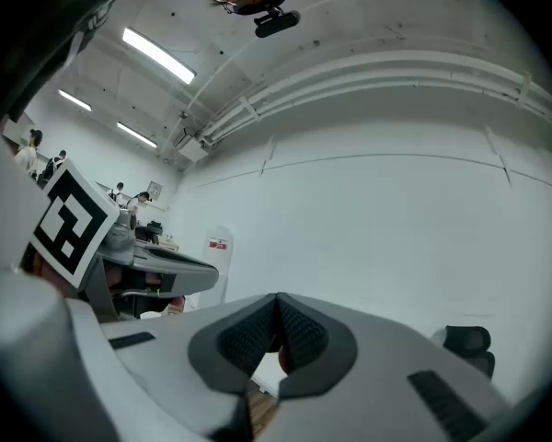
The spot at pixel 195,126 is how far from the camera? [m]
Close to 2.589 m.
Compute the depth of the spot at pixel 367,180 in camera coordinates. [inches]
The camera is 38.7 in from the spot at pixel 367,180.
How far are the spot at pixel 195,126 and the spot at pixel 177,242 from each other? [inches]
About 106.8 in, straight-line.
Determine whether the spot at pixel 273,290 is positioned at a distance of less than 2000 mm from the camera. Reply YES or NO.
YES.
